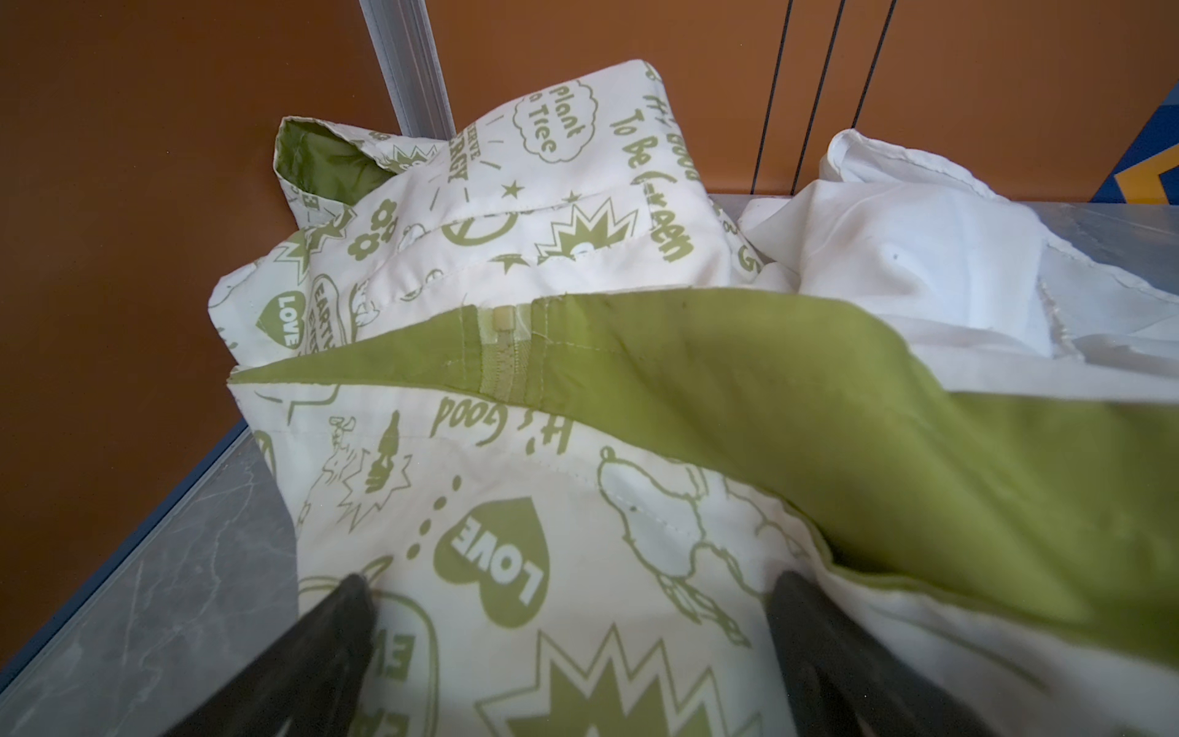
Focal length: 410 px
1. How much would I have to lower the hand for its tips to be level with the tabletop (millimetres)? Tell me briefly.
The drop is 68 millimeters.
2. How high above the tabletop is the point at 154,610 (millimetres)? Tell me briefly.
It's 0 millimeters up.
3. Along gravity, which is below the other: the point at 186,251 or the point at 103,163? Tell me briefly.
The point at 186,251 is lower.
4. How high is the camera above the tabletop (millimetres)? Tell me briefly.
The camera is at 170 millimeters.
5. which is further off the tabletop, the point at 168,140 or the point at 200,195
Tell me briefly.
It's the point at 168,140.
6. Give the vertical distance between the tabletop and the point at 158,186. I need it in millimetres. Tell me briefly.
It's 97 millimeters up.
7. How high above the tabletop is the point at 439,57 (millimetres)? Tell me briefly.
It's 93 millimeters up.
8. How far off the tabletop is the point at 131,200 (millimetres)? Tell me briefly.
Its height is 98 millimeters.
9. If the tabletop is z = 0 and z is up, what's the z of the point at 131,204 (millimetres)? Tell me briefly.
It's 96 millimeters up.
